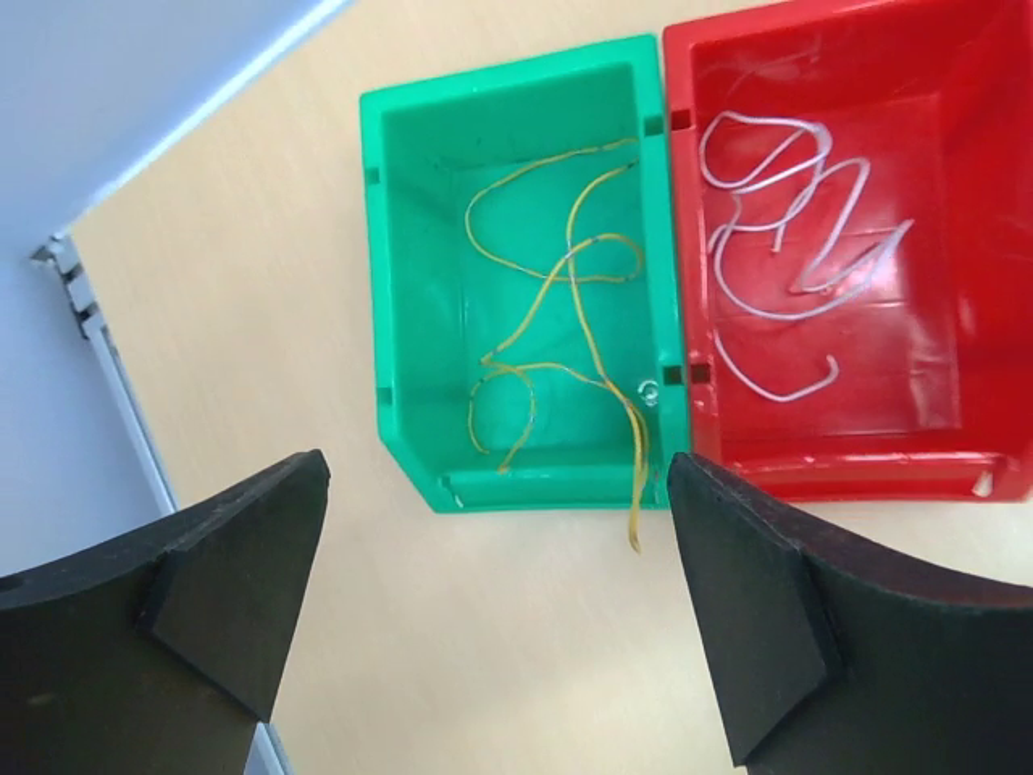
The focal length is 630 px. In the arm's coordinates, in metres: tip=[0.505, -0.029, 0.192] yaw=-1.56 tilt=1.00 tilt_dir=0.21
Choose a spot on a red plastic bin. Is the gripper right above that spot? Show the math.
Red plastic bin: at (920, 84)
Spot straight below the gripper: (596, 457)
Gap right in the image: about 0.133 m
Gap up in the image: about 0.149 m
Image right, in the arm's axes = (cos(yaw), sin(yaw)) = (cos(-1.56), sin(-1.56)) = (0.011, -1.000)
Image up, in the arm's axes = (-sin(yaw), cos(yaw)) = (1.000, 0.011)
Move = gap right * image right + gap up * image up = 0.133 * (0.011, -1.000) + 0.149 * (1.000, 0.011) = (0.150, -0.131) m
Target = tip + move = (0.505, -0.029) + (0.150, -0.131) = (0.655, -0.160) m
Length of the move = sqrt(0.150^2 + (-0.131)^2) = 0.199 m
Lined up (within 0.02 m)? 0.199 >= 0.02, so no
